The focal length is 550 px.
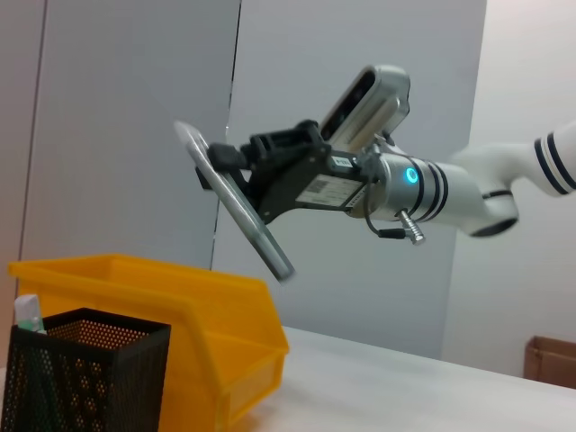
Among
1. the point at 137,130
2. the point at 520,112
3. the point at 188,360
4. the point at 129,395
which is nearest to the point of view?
the point at 129,395

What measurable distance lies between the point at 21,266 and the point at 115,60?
303 mm

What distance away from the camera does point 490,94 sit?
2.558 meters

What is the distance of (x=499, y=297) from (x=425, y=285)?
192.2 centimetres

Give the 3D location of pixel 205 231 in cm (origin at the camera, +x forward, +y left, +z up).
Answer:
(91.5, 12.8, -2.3)

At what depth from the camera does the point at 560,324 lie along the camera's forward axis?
256.9 cm

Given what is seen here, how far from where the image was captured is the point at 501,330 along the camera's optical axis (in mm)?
2620

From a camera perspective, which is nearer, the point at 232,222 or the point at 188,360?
the point at 188,360

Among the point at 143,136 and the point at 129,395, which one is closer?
the point at 129,395

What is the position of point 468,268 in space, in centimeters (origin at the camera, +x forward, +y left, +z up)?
(266.0, -89.8, -24.3)

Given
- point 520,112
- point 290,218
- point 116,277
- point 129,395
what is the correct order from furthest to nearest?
point 520,112 → point 290,218 → point 116,277 → point 129,395

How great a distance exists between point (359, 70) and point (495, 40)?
1928 millimetres

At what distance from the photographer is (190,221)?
2.836ft

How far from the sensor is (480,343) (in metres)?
2.632

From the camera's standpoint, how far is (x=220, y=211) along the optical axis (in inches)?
37.00

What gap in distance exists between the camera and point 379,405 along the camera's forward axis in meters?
0.578

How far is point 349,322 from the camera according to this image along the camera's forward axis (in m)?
0.921

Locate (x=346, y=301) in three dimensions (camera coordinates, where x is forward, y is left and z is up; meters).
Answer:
(0.921, -0.109, -0.141)

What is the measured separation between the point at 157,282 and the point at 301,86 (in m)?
0.485

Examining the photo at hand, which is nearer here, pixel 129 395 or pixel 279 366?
pixel 129 395

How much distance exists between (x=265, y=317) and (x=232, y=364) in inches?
2.19

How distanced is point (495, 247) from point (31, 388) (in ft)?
8.483

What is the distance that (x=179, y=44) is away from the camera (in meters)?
0.787
